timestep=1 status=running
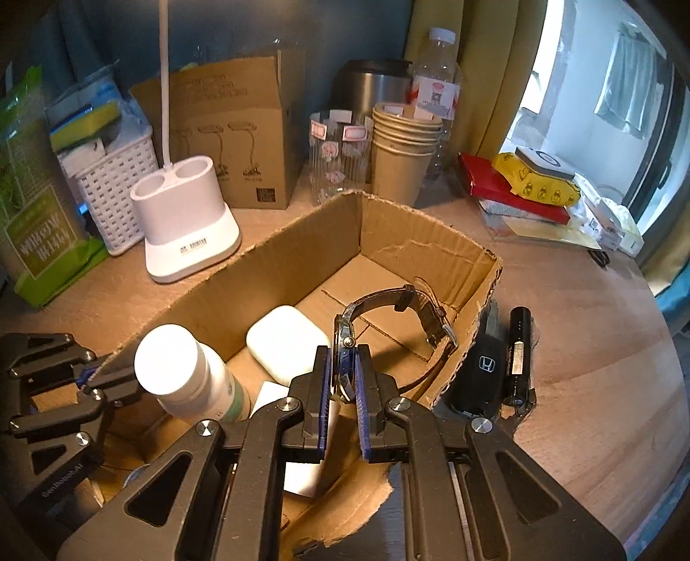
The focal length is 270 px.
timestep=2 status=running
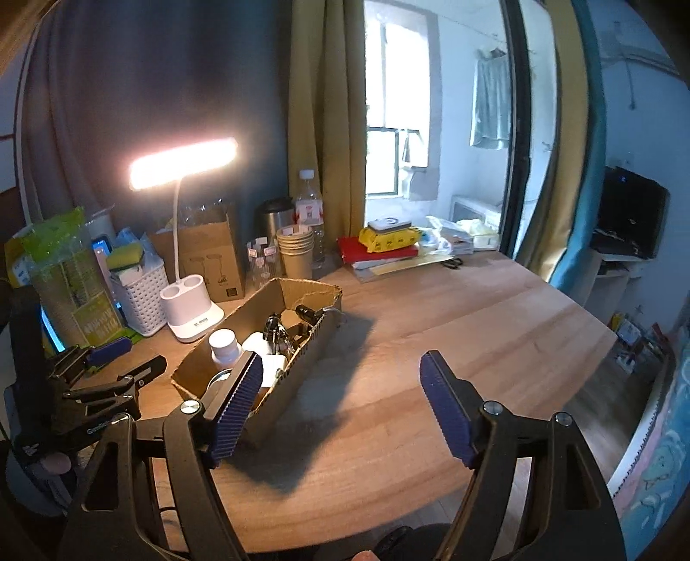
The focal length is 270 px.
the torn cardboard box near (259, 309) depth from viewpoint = 42.1 cm
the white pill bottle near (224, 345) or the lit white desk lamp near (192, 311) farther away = the lit white desk lamp
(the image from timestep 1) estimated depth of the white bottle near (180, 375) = 8.9 cm
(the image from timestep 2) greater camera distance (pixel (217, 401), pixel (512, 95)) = pixel (512, 95)
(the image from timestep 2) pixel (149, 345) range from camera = 38.6 cm
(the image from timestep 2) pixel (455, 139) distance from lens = 208.3 cm
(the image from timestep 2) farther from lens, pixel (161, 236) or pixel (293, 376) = pixel (161, 236)
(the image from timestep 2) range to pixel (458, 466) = 22.0 cm
